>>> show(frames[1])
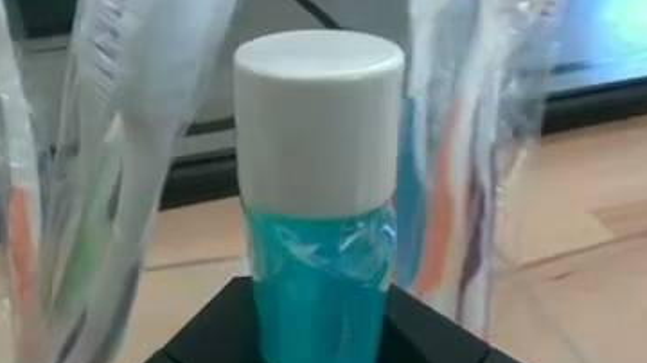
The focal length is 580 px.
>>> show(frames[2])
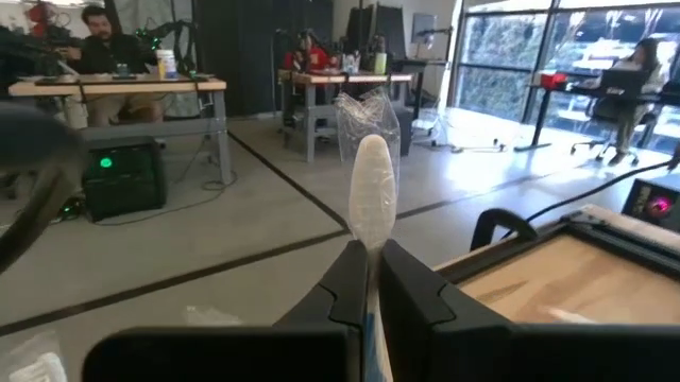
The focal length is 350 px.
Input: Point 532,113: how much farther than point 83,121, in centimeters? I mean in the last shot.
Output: 189
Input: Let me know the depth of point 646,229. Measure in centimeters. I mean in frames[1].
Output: 33
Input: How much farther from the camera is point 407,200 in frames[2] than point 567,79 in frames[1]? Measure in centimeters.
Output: 41
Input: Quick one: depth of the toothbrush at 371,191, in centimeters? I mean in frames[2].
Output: 10
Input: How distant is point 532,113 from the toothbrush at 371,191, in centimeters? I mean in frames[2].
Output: 504
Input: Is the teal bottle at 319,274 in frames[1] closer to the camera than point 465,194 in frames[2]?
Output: yes
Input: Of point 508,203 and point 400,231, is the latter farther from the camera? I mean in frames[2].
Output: no
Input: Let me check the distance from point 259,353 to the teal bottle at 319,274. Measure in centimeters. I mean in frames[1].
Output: 2
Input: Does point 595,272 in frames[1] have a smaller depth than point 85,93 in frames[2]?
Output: yes
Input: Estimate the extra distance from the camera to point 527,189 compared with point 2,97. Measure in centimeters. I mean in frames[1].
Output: 22
